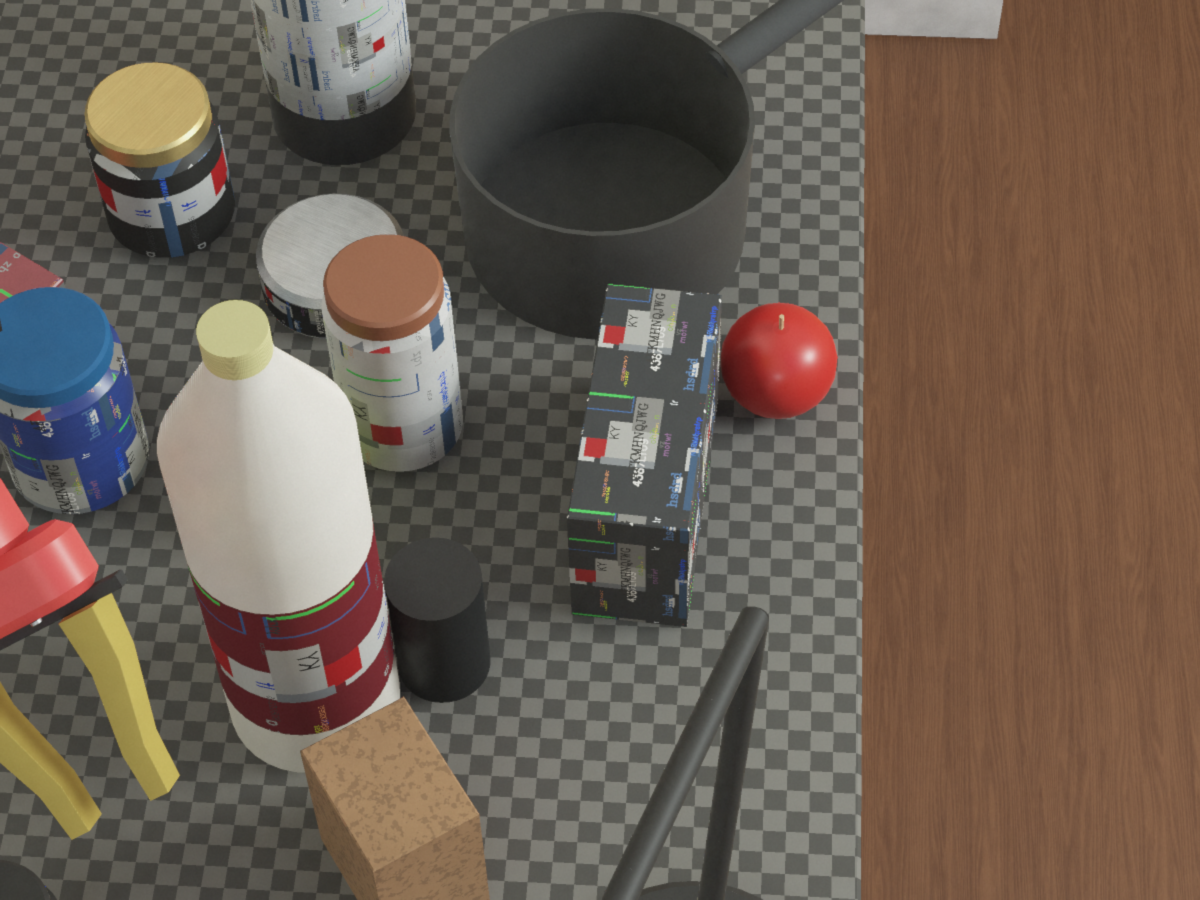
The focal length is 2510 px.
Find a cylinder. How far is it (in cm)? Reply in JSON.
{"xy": [438, 619], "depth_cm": 122.6}
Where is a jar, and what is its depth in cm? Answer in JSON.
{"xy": [159, 160], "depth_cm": 139.5}
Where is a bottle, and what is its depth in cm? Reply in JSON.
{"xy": [277, 538], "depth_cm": 109.4}
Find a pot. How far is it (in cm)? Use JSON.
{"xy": [609, 157], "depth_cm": 149.9}
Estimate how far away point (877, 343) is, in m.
2.45
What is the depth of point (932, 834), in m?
2.15
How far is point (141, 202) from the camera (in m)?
1.42
